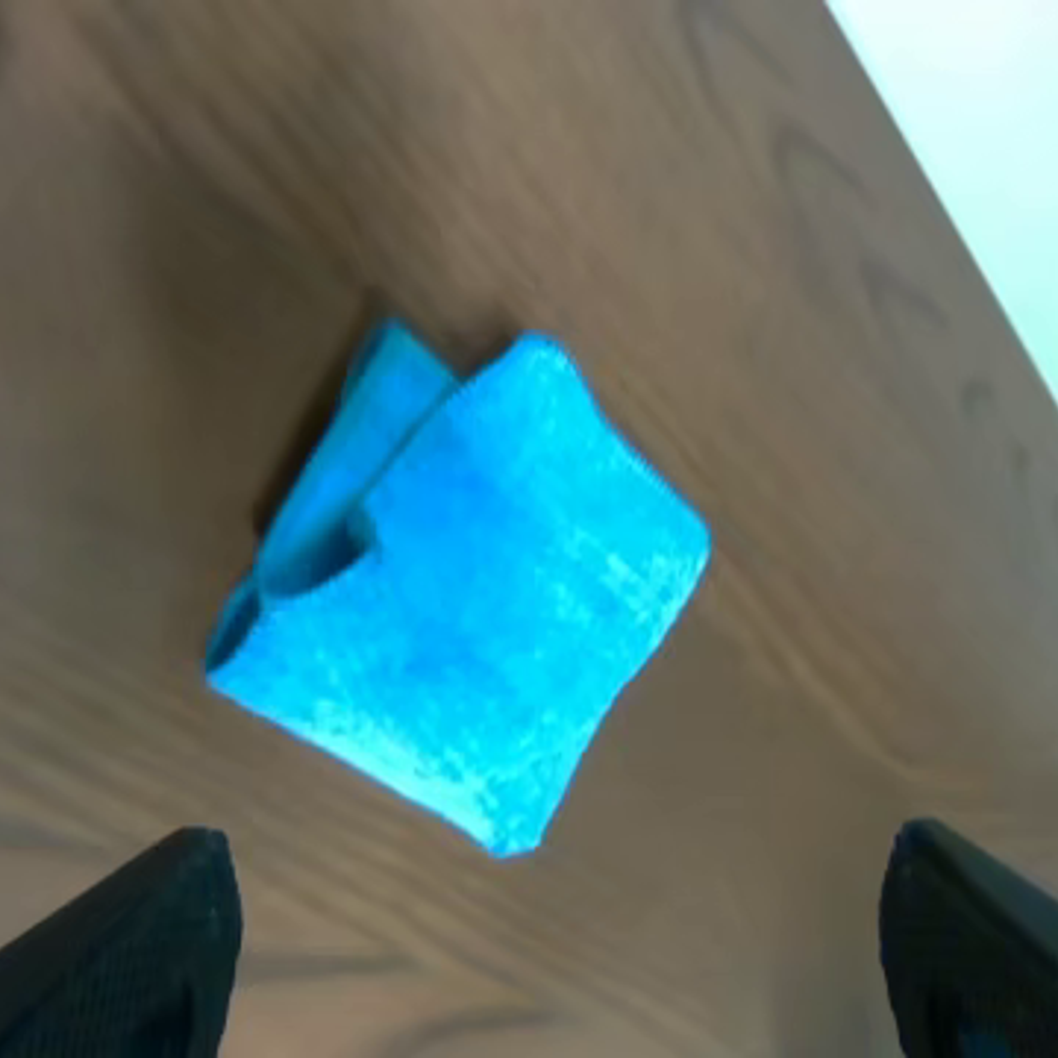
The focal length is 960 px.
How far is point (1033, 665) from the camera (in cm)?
69.4
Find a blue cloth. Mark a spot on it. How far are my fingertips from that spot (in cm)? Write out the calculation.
Where the fingertips would meet: at (533, 869), depth ≈ 9.5 cm
Blue cloth: at (480, 562), depth ≈ 30.4 cm
Forward = object depth − fingertip depth = 30.4 − 9.5 = 20.9 cm
Right of the fingertips ≈ -1.9 cm
Down from the fingertips ≈ -2.4 cm
Total distance = √(forward² + right² + down²) = √(20.9² + (-1.9)² + (-2.4)²) = 21.1 cm
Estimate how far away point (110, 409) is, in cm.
27.0
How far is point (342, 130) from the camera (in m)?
0.321
